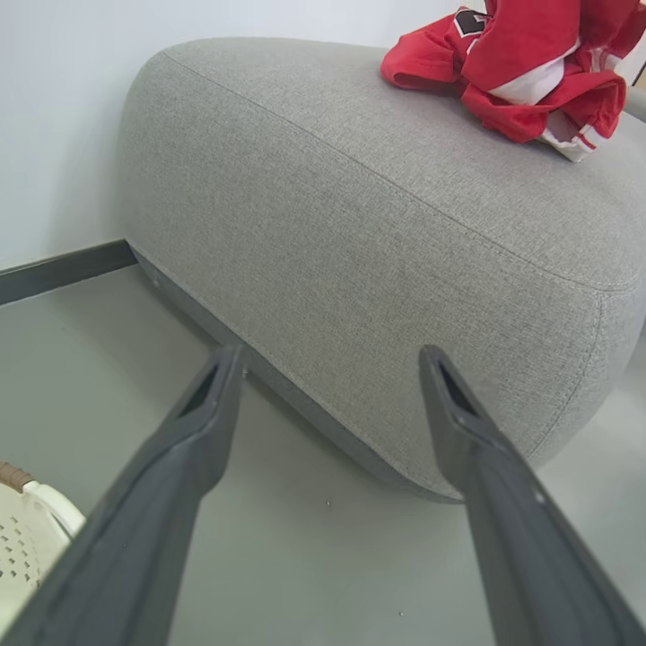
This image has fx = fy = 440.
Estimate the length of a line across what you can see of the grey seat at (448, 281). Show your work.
Physical size ≈ 53.7 cm
Edges: (117, 194), (639, 332)
Size in pixels = √((639 - 117)² + (332 - 194)²) = 540 px
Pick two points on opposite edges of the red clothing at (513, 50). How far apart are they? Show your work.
Physical size ≈ 18.9 cm
Edges: (431, 24), (626, 87)
Size in pixels = √((626 - 431)² + (87 - 24)²) = 205 px
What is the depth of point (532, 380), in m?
0.31
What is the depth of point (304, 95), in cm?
38.3
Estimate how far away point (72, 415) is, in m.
0.47
